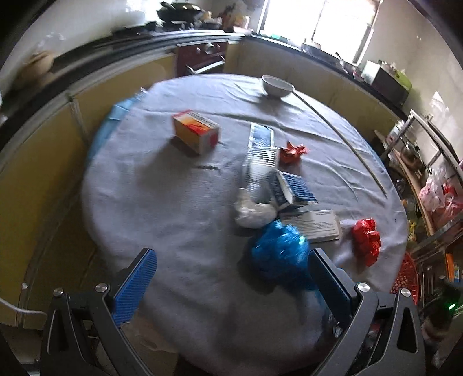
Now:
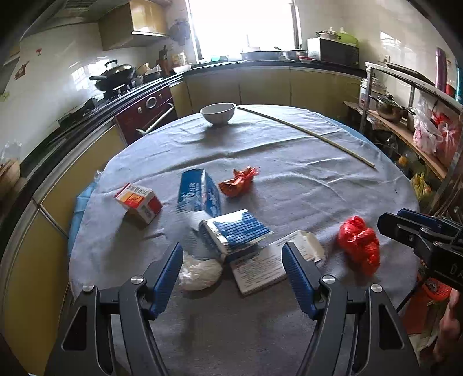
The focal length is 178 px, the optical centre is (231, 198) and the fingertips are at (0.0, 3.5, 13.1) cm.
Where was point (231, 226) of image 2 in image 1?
[295, 184]
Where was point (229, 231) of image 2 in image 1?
[294, 187]
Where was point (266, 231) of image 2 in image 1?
[314, 199]
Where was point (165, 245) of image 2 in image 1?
[218, 179]
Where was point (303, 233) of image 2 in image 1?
[334, 213]
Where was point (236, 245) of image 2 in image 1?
[300, 200]
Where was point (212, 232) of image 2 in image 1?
[283, 182]
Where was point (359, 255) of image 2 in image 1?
[367, 247]
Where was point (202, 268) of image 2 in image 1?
[267, 208]
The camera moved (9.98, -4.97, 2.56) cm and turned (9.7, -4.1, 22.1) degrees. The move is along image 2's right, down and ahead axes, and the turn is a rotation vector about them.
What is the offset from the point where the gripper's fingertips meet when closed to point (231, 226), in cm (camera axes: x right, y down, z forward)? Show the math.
Match in image 1: (295, 184)
Lens distortion: small
Without the rotation = (295, 184) rotated by (-9.7, 4.1, -22.1) degrees = (304, 188)
Parallax in x = 304 − 231 = 73 px
Pixels from centre = 304 − 231 = 73 px
Depth = (focal length × move right − pixels from centre × move ahead) ÷ parallax = (178 × 9.98 − 73 × 2.56) ÷ 73 = (1776.44 − 186.88) ÷ 73 = 1589.56 ÷ 73 = 21.8 cm
Right of the camera = (x − centre x) × depth ÷ focal length = (231 − 231) × 21.8 ÷ 178 = 0.0 cm
Down from the camera = (y − centre y) × depth ÷ focal length = (226 − 198) × 21.8 ÷ 178 = 3.4 cm
Offset = (right, down, depth) − fingertips = (0.0, 3.4, 21.8) − (0.0, 3.5, 13.1) = (0.0, -0.1, 8.7) cm
Would the fingertips close on that exact spot? no
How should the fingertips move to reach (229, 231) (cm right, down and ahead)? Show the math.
Match in image 1: (294, 187)
Lens distortion: small
Without the rotation = (294, 187) rotated by (-9.7, 4.1, -22.1) degrees = (305, 191)
Parallax in x = 305 − 229 = 76 px
Pixels from centre = 305 − 231 = 74 px
Depth = (focal length × move right − pixels from centre × move ahead) ÷ parallax = (178 × 9.98 − 74 × 2.56) ÷ 76 = (1776.44 − 189.44) ÷ 76 = 1587 ÷ 76 = 20.9 cm
Right of the camera = (x − centre x) × depth ÷ focal length = (229 − 231) × 20.9 ÷ 178 = -0.2 cm
Down from the camera = (y − centre y) × depth ÷ focal length = (231 − 198) × 20.9 ÷ 178 = 3.9 cm
Offset = (right, down, depth) − fingertips = (-0.2, 3.9, 20.9) − (0.0, 3.5, 13.1) = (-0.2, 0.4, 7.8) cm
Would the fingertips close on that exact spot? no
